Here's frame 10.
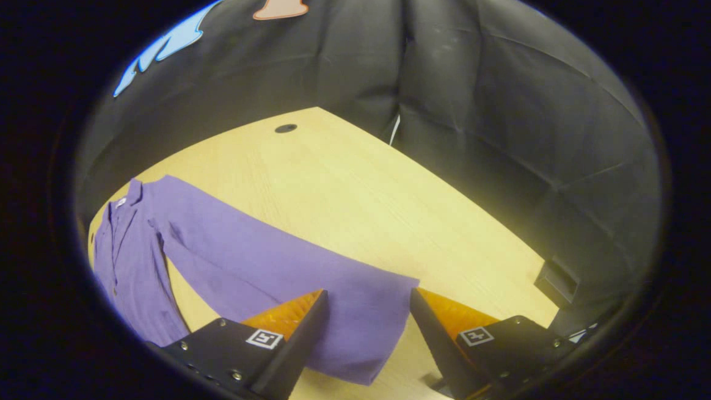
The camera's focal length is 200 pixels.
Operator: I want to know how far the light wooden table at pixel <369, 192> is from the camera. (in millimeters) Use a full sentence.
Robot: The distance from the camera to the light wooden table at pixel <369, 192> is 251 millimeters.
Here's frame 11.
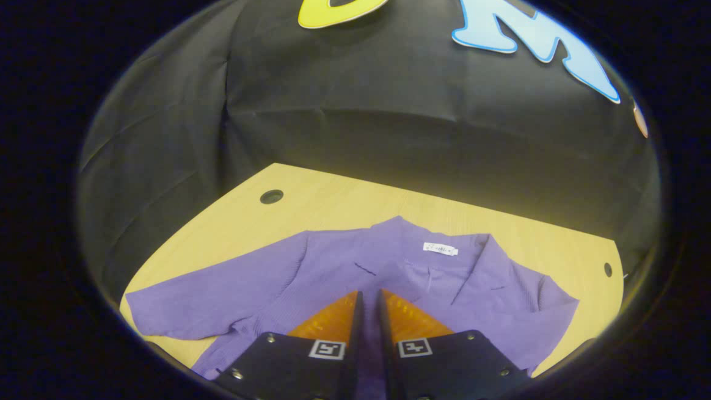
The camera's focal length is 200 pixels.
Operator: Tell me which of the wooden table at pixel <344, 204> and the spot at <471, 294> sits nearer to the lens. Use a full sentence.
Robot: Comparing how far the wooden table at pixel <344, 204> and the spot at <471, 294> are from the camera, the nearer is the spot at <471, 294>.
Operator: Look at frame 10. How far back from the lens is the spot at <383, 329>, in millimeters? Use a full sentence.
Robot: The camera is separated from the spot at <383, 329> by 129 millimeters.
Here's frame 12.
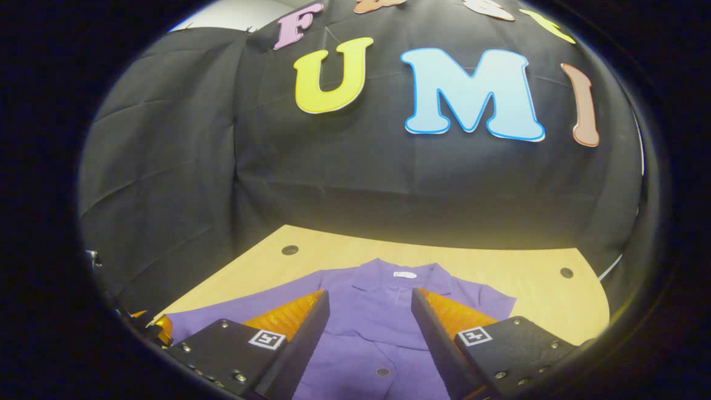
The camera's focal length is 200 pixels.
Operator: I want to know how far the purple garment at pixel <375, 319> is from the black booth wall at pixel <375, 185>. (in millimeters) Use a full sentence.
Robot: The actual distance between the purple garment at pixel <375, 319> and the black booth wall at pixel <375, 185> is close to 385 millimeters.
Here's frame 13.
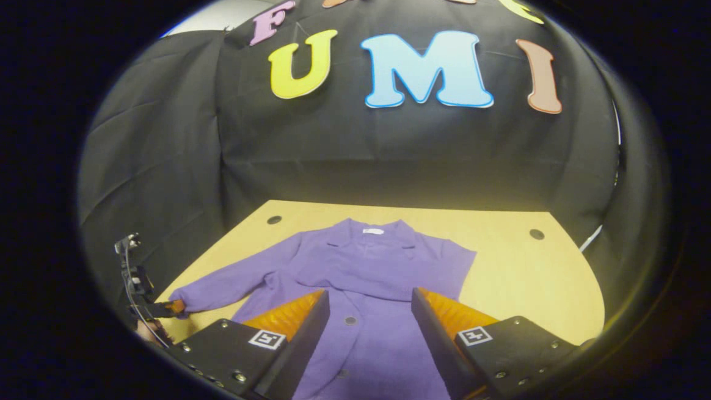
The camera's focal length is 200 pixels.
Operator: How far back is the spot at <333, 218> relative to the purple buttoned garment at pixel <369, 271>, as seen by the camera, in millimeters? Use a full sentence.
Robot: The front-to-back separation from the purple buttoned garment at pixel <369, 271> back to the spot at <333, 218> is 258 millimeters.
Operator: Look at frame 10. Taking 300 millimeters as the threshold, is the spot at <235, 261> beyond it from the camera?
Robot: No
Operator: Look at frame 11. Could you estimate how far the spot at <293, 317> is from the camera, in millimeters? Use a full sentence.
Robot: The distance from the camera to the spot at <293, 317> is 179 millimeters.
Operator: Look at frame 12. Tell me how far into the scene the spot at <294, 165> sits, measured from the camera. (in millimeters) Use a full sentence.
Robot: The range from the camera to the spot at <294, 165> is 645 millimeters.
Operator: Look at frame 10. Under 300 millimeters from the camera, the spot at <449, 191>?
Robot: Yes
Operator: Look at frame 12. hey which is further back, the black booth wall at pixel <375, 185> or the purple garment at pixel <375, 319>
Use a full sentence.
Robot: Comparing the purple garment at pixel <375, 319> and the black booth wall at pixel <375, 185>, the more distant object is the black booth wall.
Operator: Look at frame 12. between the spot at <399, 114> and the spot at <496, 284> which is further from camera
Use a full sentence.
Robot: Of the spot at <399, 114> and the spot at <496, 284>, the more remote from the camera is the spot at <399, 114>.
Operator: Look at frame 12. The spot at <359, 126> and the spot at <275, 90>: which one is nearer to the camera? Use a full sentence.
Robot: Comparing the spot at <359, 126> with the spot at <275, 90>, the nearer to the camera is the spot at <359, 126>.
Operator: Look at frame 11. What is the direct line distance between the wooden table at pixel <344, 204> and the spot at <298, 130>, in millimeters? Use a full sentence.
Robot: In the real scene, the wooden table at pixel <344, 204> and the spot at <298, 130> are separated by 256 millimeters, point to point.
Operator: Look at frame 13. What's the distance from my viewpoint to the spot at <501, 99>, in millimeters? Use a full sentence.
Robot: In camera coordinates, the spot at <501, 99> has a depth of 351 millimeters.
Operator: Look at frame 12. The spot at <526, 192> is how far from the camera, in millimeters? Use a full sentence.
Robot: The depth of the spot at <526, 192> is 363 millimeters.
